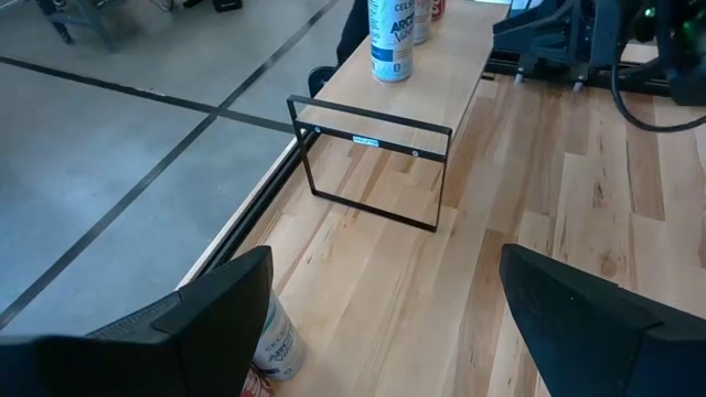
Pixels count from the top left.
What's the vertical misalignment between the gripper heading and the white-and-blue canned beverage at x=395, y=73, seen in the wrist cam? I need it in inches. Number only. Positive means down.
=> -2
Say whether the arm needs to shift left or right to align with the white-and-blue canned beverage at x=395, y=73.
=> right
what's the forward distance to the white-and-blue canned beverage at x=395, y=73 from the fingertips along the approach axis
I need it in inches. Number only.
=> 16
